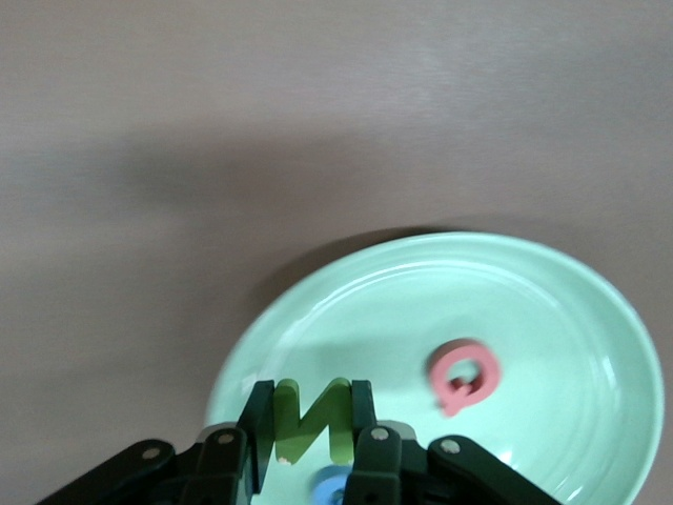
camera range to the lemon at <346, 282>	Lemon not visible
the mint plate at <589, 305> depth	17 cm
